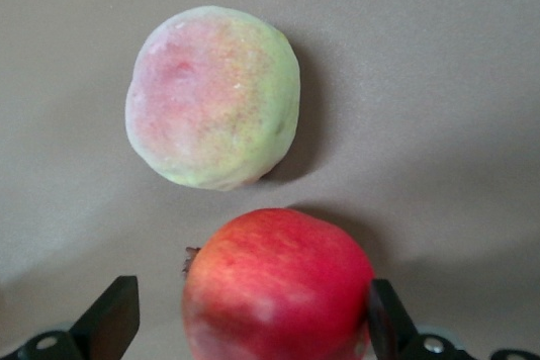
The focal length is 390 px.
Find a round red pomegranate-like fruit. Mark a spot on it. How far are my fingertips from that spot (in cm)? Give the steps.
Where the fingertips would meet: at (256, 287), depth: about 16.4 cm
Round red pomegranate-like fruit: at (278, 280), depth: about 13.1 cm
Forward = object depth - fingertip depth = 13.1 - 16.4 = -3.3 cm
Right of the fingertips: about 0.9 cm
Down from the fingertips: about -1.4 cm
Distance = sqrt(forward^2 + right^2 + down^2) = sqrt((-3.3)^2 + 0.9^2 + (-1.4)^2) = 3.7 cm
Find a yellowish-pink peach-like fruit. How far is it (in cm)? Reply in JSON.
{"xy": [211, 105], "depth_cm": 13.9}
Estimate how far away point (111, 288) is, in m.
0.136
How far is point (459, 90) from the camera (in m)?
0.171
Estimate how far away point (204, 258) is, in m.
0.144
